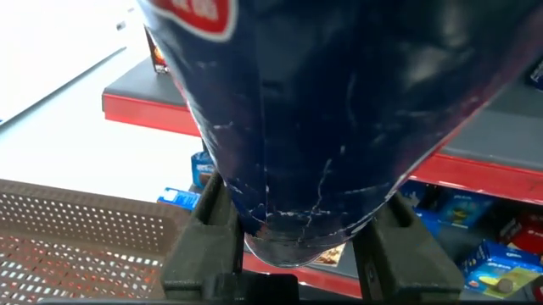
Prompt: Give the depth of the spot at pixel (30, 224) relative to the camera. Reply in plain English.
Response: Looks like 0.360 metres.

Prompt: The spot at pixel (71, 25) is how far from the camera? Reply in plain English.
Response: I'd estimate 1.680 metres.

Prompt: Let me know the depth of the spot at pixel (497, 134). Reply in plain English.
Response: The spot at pixel (497, 134) sits about 0.400 metres away.

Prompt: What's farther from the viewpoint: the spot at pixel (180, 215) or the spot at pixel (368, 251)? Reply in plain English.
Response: The spot at pixel (180, 215), I'd say.

